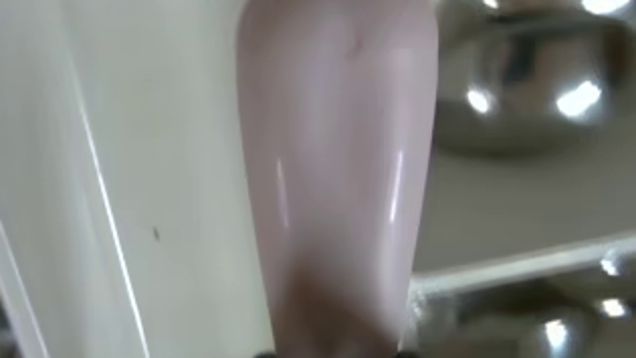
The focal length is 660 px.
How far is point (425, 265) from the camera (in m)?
0.163
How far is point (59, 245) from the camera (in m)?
0.185
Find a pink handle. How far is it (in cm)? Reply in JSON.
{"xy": [338, 15], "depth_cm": 7.2}
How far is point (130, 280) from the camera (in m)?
0.196
